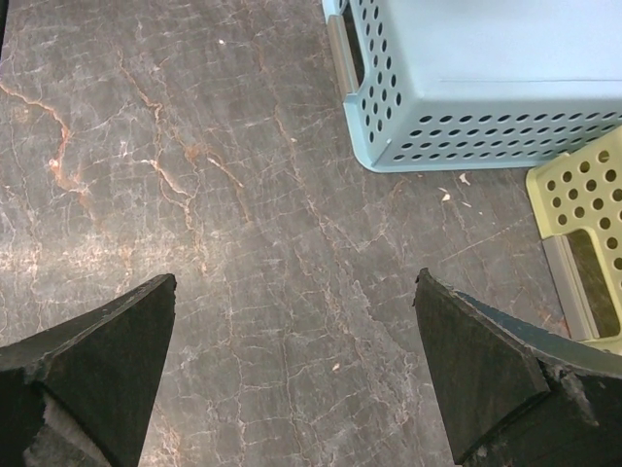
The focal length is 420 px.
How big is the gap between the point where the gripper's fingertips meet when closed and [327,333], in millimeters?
141

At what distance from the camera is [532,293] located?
0.322 m

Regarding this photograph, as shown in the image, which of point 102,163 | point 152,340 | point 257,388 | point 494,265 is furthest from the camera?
point 494,265

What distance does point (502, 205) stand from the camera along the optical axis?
0.343 meters

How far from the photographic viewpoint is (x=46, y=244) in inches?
10.32

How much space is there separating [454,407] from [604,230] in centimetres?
25.4

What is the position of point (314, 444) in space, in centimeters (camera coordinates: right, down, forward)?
(0.2, 12.9, 25.6)

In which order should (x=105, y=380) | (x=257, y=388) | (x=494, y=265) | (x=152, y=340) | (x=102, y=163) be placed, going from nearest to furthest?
1. (x=105, y=380)
2. (x=152, y=340)
3. (x=257, y=388)
4. (x=102, y=163)
5. (x=494, y=265)

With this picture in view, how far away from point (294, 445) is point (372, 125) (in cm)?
22.7

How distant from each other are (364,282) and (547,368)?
0.742ft

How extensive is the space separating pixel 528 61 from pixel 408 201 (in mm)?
122

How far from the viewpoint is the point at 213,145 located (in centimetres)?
30.9

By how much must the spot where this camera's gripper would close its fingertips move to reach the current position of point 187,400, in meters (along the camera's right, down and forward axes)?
(-0.069, 0.083, 0.100)

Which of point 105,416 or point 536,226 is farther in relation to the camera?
point 536,226

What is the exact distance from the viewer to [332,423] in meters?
0.262

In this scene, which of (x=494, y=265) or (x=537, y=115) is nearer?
(x=537, y=115)

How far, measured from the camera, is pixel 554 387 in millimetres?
70

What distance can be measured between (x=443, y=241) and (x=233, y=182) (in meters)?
0.163

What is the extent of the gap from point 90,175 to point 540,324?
340 millimetres

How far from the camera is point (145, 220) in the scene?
0.919 feet

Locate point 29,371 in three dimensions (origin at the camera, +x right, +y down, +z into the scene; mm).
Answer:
(-47, 23, 68)

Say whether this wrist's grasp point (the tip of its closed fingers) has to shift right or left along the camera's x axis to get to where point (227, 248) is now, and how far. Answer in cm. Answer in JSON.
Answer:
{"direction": "left", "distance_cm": 5.1}

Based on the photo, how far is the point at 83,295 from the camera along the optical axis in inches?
10.11

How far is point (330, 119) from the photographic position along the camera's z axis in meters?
0.337

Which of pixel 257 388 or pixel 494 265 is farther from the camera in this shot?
pixel 494 265

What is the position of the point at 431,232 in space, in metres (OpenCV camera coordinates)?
(0.091, -0.001, 0.322)

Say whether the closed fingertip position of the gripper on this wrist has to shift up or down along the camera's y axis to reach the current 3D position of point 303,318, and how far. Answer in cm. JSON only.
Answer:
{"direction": "down", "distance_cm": 3.9}
